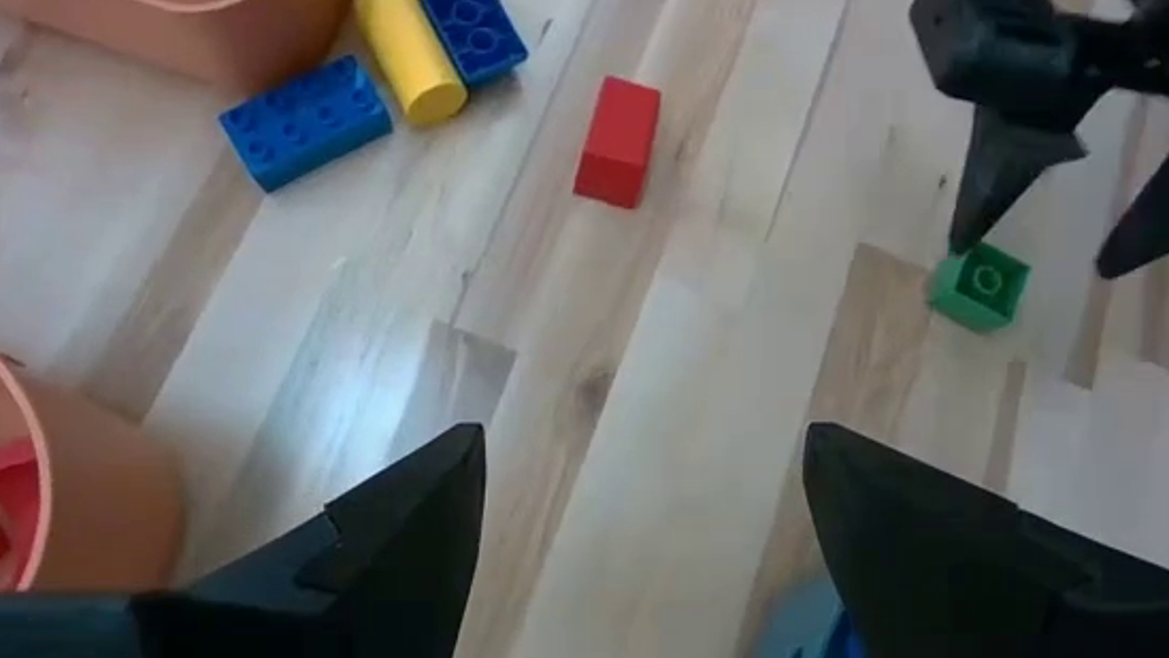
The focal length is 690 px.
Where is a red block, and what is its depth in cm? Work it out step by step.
Location: (618, 152)
Edge pixels: (590, 134), (649, 151)
Apparent size = sqrt((649 - 590)**2 + (151 - 134)**2) = 61 px
Real size ~ 2.8 cm
Distance = focal length * real size / apparent size = 690 * 2.8 / 61 = 31.7 cm
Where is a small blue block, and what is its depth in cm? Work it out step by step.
Location: (297, 126)
Edge pixels: (238, 156), (375, 88)
Apparent size = sqrt((375 - 238)**2 + (156 - 88)**2) = 153 px
Real size ~ 6.4 cm
Distance = focal length * real size / apparent size = 690 * 6.4 / 153 = 28.9 cm
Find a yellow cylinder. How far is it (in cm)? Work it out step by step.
Location: (429, 90)
Edge pixels: (380, 64), (436, 34)
Apparent size = sqrt((436 - 380)**2 + (64 - 34)**2) = 64 px
Real size ~ 2.8 cm
Distance = focal length * real size / apparent size = 690 * 2.8 / 64 = 30.2 cm
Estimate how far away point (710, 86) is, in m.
0.345
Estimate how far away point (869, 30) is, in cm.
36.3
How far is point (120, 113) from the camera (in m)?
0.305
